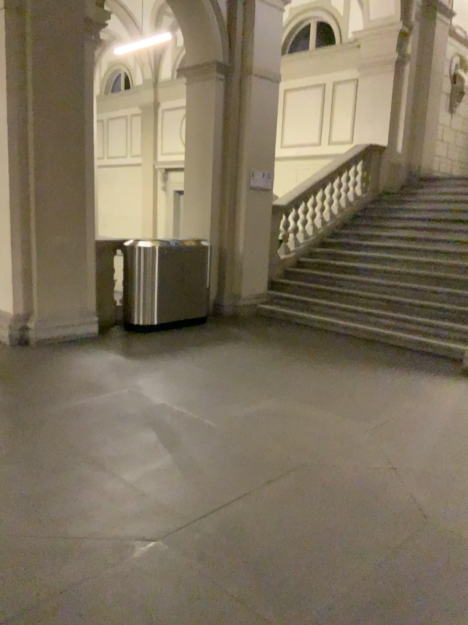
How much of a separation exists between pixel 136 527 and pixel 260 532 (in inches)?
21.4

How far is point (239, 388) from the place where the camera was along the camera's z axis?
162 inches

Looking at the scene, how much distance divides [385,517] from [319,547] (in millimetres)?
427

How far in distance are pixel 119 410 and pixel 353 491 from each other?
1.68 m

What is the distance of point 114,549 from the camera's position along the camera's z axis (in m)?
2.12

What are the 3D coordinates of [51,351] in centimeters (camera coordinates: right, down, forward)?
(-170, 43, 487)

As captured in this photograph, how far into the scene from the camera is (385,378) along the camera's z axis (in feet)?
14.7

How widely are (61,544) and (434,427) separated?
2472 millimetres

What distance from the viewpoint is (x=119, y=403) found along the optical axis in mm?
3695

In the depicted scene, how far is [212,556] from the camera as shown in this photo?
2.10 m

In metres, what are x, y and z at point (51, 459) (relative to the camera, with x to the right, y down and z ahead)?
(-0.99, 0.84, 2.84)

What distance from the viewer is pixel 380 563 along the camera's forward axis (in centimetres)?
211

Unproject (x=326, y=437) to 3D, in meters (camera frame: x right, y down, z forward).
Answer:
(0.59, 0.83, 3.30)

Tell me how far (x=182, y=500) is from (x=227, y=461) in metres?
0.47

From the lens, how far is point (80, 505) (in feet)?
7.92

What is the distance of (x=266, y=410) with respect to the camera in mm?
3697

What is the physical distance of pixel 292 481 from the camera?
2.73 m
